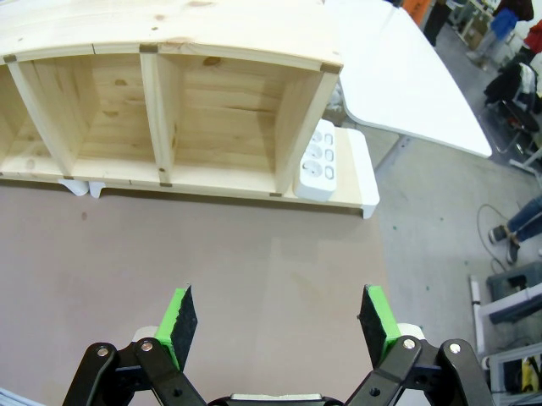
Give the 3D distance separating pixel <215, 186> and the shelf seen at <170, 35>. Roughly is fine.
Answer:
0.28 metres.
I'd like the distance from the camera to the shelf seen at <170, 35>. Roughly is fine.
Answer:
0.27 metres.
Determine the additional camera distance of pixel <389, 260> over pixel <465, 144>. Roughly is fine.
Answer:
0.78 metres.
